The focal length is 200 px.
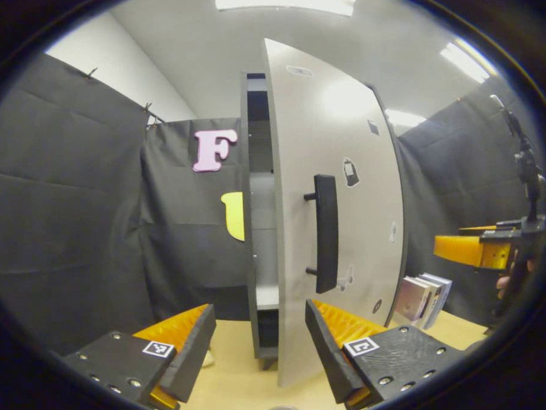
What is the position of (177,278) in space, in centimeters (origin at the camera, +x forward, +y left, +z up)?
(91.5, 52.1, -47.2)

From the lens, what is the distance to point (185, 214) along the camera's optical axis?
996mm

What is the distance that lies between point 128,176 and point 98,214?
34.0 centimetres

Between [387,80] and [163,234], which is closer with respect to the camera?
[163,234]

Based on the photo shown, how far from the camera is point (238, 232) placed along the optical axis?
1027mm

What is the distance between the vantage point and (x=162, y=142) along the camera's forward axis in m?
1.11

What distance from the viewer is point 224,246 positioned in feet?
3.26

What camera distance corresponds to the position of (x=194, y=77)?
6.235ft

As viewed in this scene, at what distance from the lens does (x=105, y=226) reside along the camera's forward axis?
675mm

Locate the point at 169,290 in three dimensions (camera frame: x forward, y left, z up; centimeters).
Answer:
(89.9, 58.4, -56.9)

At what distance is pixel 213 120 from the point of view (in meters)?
1.23

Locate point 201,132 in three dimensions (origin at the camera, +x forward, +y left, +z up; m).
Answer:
(1.182, 0.484, 0.569)

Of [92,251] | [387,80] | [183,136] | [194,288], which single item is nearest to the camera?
[92,251]

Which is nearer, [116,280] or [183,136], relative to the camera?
[116,280]

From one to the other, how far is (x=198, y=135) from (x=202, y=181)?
40.4cm

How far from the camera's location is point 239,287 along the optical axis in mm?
956

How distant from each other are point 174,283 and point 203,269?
210mm

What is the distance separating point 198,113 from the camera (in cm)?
279.9

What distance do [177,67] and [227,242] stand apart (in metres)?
2.47

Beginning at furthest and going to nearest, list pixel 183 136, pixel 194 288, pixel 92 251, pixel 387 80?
pixel 387 80
pixel 183 136
pixel 194 288
pixel 92 251

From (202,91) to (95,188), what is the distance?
2421 mm

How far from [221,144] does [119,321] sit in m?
1.36

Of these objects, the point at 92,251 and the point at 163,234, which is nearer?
the point at 92,251
